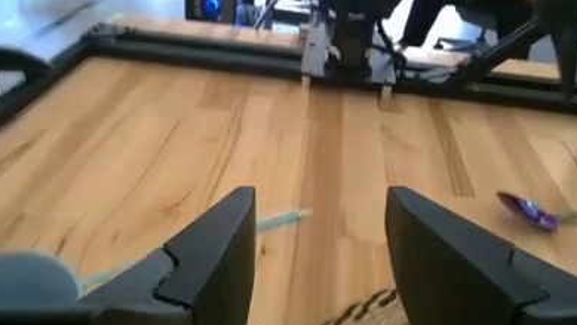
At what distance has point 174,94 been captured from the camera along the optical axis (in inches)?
23.90

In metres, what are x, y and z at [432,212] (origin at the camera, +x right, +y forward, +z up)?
(0.027, 0.091, -0.009)

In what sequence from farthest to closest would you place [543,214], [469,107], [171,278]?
[469,107]
[543,214]
[171,278]

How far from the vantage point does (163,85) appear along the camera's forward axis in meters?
0.625

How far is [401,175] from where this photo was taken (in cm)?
50.0

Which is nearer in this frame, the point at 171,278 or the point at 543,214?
the point at 171,278

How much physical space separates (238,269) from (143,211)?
1.174ft

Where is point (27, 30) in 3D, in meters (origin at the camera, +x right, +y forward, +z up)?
(-1.696, 3.023, 0.857)

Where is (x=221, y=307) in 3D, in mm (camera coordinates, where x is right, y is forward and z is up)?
(-10, 73, -22)

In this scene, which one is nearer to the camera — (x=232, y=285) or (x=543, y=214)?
(x=232, y=285)

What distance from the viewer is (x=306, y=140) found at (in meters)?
0.543

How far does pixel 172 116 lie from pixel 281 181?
170mm

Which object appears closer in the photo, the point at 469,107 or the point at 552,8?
the point at 552,8

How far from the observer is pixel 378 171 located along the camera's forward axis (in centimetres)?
50.2

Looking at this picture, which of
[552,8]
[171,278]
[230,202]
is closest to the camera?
[171,278]

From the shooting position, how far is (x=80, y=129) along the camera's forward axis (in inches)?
20.54

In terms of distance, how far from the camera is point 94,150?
0.489 metres

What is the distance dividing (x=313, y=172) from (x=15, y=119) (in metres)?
0.338

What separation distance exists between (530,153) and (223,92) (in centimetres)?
37.9

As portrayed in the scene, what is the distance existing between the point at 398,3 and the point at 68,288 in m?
0.514

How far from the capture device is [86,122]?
53.5 cm

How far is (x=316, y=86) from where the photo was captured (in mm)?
657

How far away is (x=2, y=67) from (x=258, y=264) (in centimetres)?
42.4
